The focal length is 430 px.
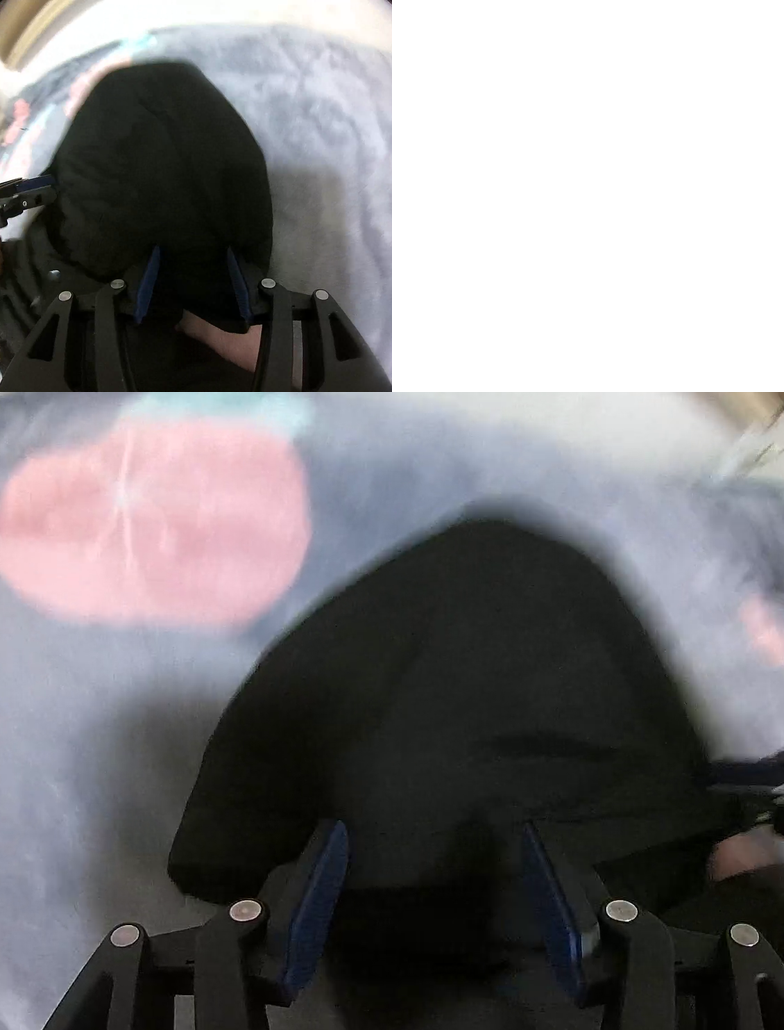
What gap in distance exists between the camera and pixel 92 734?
0.436ft

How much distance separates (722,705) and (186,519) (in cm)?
40.1

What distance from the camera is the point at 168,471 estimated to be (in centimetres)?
18.5

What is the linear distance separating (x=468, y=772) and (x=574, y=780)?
0.053 m

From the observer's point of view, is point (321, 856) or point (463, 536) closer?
point (321, 856)

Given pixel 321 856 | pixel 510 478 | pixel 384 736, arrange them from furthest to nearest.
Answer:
pixel 510 478 > pixel 384 736 > pixel 321 856

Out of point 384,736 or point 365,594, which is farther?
point 365,594

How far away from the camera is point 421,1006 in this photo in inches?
4.78

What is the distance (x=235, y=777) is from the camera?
0.463 ft

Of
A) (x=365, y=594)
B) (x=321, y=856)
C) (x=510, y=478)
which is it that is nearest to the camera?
(x=321, y=856)

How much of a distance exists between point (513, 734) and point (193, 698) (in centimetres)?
13.0

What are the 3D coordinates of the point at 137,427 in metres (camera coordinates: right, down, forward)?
(-0.165, -0.174, 0.190)

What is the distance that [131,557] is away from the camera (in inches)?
6.56

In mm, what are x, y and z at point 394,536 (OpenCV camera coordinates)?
(0, -97, 227)

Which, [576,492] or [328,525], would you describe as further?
[576,492]

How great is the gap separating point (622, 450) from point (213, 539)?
0.515m

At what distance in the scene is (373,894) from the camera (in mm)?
137

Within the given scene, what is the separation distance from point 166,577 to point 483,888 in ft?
0.613

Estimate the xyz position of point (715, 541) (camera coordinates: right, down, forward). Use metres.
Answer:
(0.405, -0.221, 0.403)

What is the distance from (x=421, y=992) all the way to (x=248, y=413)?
320 mm

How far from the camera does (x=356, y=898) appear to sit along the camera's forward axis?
0.135 m

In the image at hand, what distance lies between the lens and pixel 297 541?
0.668 feet

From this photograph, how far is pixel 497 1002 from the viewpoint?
0.125m
